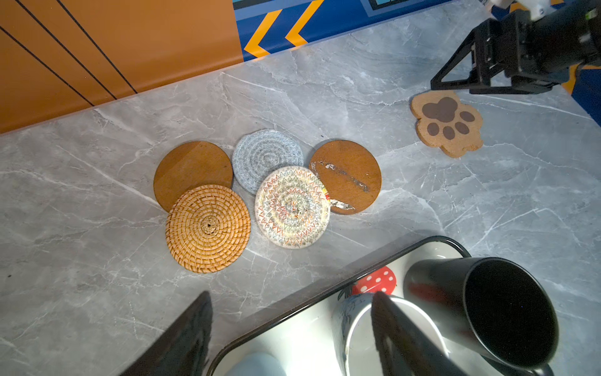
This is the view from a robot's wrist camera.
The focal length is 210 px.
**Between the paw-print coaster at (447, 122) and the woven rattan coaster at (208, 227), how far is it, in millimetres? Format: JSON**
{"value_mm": 407}

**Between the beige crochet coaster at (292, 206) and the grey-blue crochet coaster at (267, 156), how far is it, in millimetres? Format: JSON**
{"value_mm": 84}

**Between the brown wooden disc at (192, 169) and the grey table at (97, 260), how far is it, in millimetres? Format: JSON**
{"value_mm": 157}

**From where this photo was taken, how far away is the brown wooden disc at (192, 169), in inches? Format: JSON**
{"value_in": 12.1}

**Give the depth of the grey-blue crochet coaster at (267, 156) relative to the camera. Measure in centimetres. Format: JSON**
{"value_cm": 32.5}

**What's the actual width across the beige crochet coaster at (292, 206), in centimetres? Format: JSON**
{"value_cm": 10.9}

